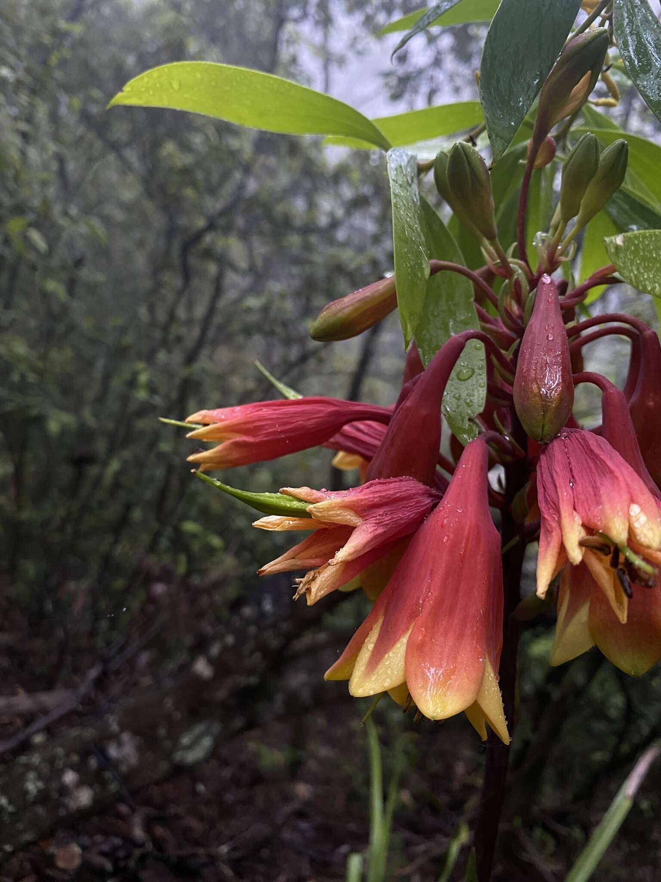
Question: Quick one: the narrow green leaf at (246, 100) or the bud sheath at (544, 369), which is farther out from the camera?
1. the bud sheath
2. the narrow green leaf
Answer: 2. the narrow green leaf

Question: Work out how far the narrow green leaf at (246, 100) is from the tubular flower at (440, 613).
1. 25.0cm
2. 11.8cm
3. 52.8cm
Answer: 2. 11.8cm

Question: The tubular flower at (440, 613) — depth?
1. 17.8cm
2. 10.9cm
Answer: 2. 10.9cm

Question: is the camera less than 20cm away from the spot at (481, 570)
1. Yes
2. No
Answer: 1. Yes

